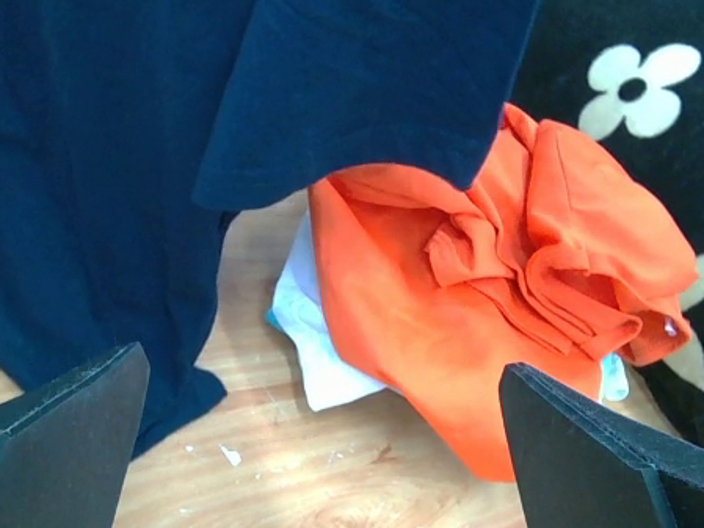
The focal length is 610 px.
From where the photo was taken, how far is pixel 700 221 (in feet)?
1.826

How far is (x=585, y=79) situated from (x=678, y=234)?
247 mm

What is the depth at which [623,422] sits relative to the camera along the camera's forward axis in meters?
0.103

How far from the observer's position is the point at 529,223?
0.429m

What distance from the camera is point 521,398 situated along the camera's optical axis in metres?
0.135

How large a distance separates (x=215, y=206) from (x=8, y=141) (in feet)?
0.675

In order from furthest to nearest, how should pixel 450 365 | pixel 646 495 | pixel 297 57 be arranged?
pixel 450 365, pixel 297 57, pixel 646 495

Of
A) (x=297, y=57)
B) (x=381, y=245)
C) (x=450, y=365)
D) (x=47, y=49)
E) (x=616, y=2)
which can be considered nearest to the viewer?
(x=297, y=57)

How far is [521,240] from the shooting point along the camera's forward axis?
1.421 feet

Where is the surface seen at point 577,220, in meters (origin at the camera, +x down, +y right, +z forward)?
(-0.029, 0.151, 0.419)

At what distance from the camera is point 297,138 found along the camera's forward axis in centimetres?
25.5

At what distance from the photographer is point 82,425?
0.109 meters

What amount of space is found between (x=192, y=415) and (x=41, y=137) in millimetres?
197

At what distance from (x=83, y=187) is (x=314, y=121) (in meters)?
0.173

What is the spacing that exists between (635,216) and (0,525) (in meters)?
0.441

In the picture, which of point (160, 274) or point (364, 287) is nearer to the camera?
point (160, 274)

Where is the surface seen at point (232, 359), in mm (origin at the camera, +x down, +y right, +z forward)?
(69, -86, 436)

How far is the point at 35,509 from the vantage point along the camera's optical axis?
91mm

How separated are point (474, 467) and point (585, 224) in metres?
0.177

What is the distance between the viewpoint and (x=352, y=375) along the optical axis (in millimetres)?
399

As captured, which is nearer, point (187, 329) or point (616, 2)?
point (187, 329)

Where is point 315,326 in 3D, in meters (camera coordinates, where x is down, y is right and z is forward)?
(0.043, -0.025, 0.413)
